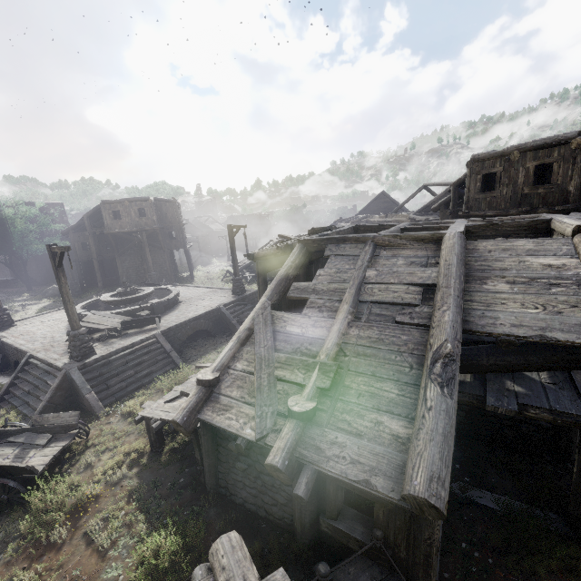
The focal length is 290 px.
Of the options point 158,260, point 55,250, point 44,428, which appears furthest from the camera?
point 158,260

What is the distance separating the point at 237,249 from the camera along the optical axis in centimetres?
7469

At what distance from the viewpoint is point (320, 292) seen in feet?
25.5

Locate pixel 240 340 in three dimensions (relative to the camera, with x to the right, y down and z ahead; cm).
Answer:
(-128, 128, 738)

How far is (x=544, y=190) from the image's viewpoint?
1330cm

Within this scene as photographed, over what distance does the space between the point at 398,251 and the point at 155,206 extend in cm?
3124

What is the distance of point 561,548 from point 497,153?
628 inches

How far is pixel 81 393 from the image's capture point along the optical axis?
36.2 feet

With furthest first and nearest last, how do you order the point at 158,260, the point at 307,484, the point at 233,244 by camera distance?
the point at 158,260
the point at 233,244
the point at 307,484

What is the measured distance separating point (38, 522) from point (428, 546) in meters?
8.71

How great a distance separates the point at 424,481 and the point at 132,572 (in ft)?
20.3

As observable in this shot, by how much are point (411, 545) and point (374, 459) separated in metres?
1.89

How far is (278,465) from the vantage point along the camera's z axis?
185 inches

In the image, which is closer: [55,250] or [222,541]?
[222,541]

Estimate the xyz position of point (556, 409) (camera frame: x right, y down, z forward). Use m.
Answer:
(4.89, 2.20, 5.35)

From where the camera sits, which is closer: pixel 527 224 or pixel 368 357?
pixel 368 357

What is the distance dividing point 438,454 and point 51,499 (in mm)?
9580

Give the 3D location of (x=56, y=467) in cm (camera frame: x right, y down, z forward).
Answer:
(-695, 525, 864)

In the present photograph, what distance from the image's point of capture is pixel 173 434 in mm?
9547

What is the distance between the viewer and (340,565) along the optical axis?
4852 millimetres

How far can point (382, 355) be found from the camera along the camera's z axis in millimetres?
5742

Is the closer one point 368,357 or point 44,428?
point 368,357

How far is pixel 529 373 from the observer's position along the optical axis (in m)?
6.50
